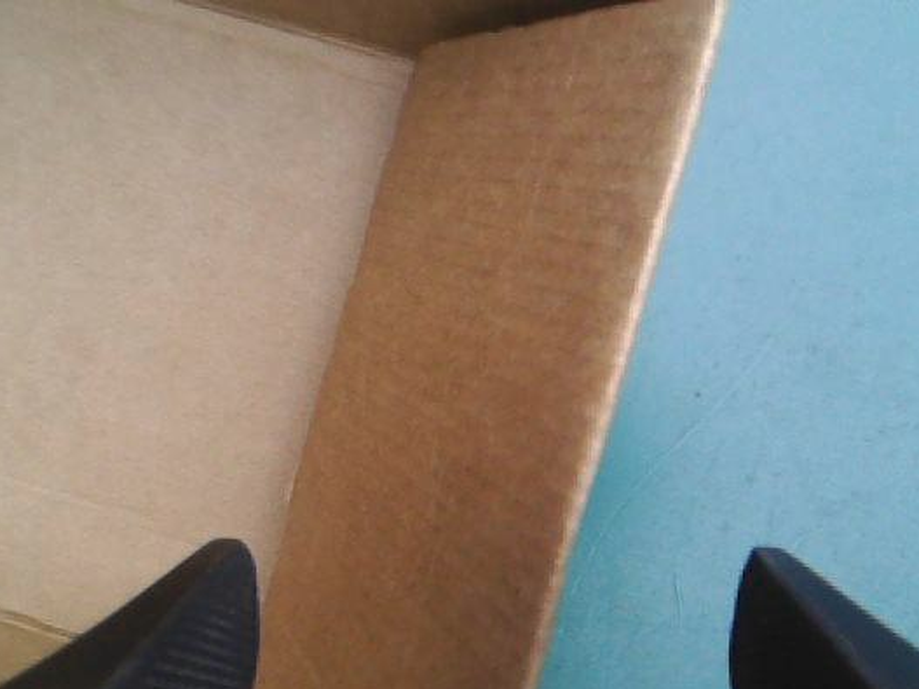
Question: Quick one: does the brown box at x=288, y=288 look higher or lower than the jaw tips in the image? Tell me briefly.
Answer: In the image, the brown box at x=288, y=288 appears higher than the jaw tips.

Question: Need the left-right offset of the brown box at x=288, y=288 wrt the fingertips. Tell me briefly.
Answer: Should be 57mm left.

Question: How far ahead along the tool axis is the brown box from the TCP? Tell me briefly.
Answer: 133mm.

